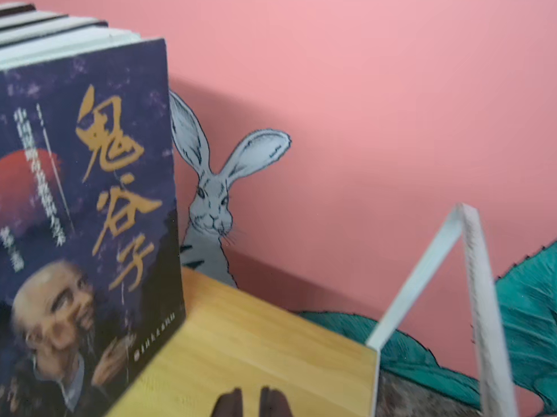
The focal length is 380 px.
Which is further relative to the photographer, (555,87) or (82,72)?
(555,87)

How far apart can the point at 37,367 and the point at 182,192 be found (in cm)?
32.9

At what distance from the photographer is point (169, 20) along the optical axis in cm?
39.4

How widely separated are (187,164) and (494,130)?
34.1 centimetres

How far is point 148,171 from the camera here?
0.235 metres

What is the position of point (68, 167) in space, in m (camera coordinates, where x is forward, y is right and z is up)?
(0.186, -0.108, 0.020)

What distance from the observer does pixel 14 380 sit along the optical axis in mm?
193

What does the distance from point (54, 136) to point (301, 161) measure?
30.4cm

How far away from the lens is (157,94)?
22.2cm

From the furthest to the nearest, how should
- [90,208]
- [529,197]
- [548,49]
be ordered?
[529,197]
[548,49]
[90,208]

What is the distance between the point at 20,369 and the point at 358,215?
362 millimetres

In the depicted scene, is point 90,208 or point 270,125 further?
point 270,125

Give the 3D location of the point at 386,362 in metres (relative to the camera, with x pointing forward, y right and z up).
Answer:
(0.578, 0.152, -0.207)

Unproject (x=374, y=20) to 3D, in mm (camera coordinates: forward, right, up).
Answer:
(352, 86, 161)

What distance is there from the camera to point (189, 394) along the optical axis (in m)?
0.273

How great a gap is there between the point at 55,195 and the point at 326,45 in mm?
285

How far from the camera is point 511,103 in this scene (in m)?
0.362

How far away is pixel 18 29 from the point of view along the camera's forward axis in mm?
187

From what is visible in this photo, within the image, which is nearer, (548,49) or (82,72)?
(82,72)

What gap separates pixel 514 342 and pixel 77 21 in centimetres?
55.9

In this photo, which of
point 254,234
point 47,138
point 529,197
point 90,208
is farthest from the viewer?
point 254,234

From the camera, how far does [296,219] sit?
491mm

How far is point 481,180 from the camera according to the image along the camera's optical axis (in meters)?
0.407
